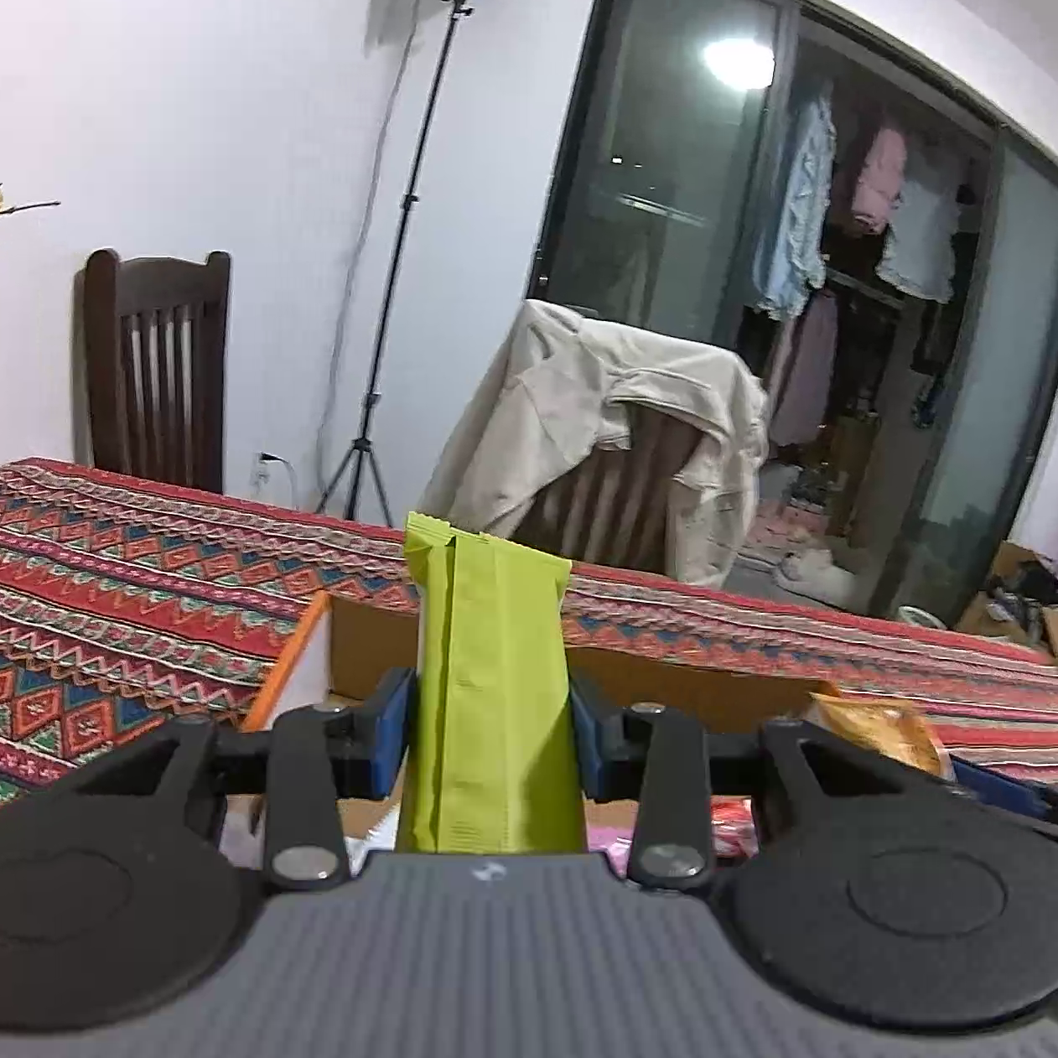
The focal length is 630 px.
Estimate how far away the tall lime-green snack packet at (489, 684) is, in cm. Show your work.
Physical size ≈ 3.3 cm
Endpoints: (417, 683), (569, 687)
Size in the image = √((569 − 417)² + (687 − 683)²) = 152 px
Distance from the camera = focal length × physical size ÷ size in the image = 630 × 3.3 ÷ 152 = 13.7 cm
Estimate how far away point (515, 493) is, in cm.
110.5
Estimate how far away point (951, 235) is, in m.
2.268
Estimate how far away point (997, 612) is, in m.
1.950
